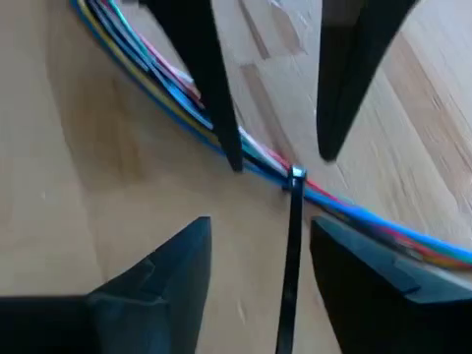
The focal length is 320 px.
Prompt: Still short of the thin black strap located at <298, 172> after the jaws advance 2.1 cm straight ahead? Answer yes or no.
Response: yes

Prompt: So if I just push forward from here, do I pass within 1 cm of the thin black strap located at <298, 172>? Answer yes or no.
Response: no

